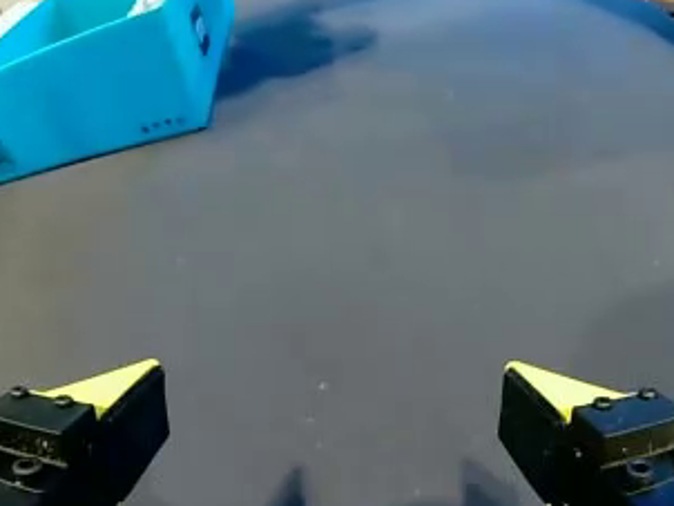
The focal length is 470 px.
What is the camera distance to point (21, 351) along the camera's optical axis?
30.9 cm

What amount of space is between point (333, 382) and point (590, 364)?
0.15m

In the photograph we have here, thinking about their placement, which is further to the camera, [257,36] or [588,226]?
[257,36]

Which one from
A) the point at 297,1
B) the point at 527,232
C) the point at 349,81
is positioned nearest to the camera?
the point at 527,232

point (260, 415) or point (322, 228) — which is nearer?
point (260, 415)

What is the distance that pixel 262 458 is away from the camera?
0.24 m

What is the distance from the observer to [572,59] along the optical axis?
0.44 metres

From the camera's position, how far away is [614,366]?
0.23 metres

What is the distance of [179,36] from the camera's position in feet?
1.31

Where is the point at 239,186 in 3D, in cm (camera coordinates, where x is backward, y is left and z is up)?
(-39.2, 8.2, 5.6)

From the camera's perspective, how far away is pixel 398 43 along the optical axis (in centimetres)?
51.7

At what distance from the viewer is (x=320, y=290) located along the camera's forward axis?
30.9cm

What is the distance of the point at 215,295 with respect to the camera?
0.32m

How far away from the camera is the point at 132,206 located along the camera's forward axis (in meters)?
0.40

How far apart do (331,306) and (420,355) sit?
6.6cm

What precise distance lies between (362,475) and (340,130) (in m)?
0.30

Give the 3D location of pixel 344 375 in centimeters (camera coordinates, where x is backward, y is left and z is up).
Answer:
(-26.8, -0.4, -7.1)

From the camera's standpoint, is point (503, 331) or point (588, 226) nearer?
point (503, 331)

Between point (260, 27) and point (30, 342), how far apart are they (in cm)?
51.9

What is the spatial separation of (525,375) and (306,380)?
18.1 cm

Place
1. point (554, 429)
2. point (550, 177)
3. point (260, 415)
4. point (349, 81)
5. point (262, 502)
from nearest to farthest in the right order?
point (554, 429), point (262, 502), point (260, 415), point (550, 177), point (349, 81)

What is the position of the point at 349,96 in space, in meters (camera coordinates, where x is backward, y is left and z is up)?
(-0.455, -0.012, 0.156)

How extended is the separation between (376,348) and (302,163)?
0.19m
